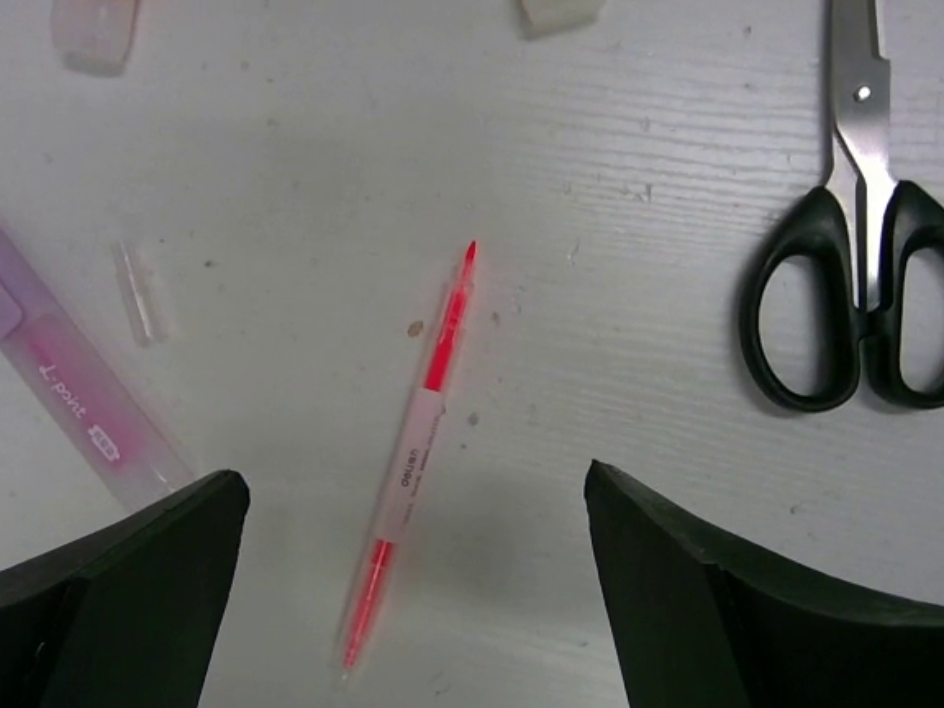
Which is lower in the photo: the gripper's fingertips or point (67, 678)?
point (67, 678)
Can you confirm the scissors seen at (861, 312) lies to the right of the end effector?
yes
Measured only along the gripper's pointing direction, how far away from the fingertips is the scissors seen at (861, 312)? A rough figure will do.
roughly 0.05 m
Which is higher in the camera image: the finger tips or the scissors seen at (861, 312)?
the scissors seen at (861, 312)
